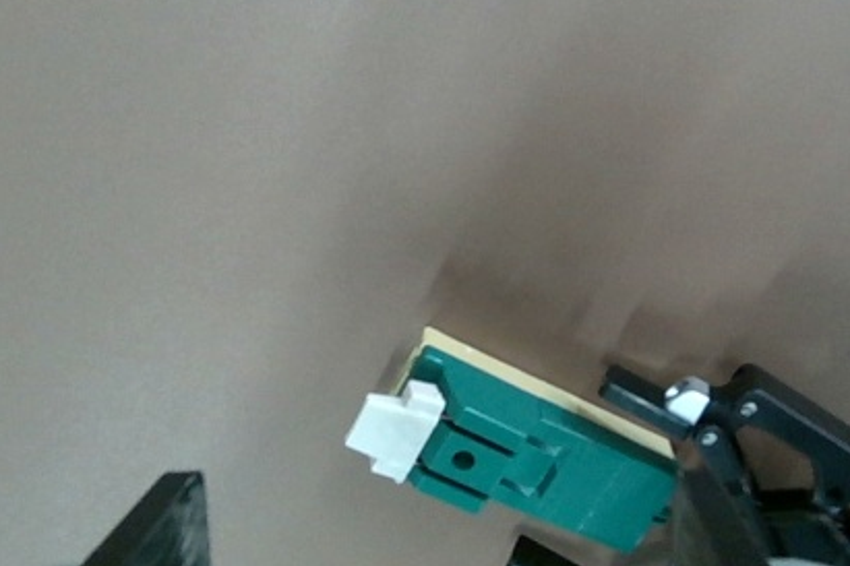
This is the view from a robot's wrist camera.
Operator: distance from fingertips to the spot at [532, 455]? (in inches) Digits only.
Robot: 6.2
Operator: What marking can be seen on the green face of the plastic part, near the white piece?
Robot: There is a dark round hole in the green face near the white piece.
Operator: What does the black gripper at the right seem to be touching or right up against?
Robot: The green and beige plastic piece
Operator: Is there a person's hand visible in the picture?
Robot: No, there is no hand in view.
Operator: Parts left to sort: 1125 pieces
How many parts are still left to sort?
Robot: 1125 pieces
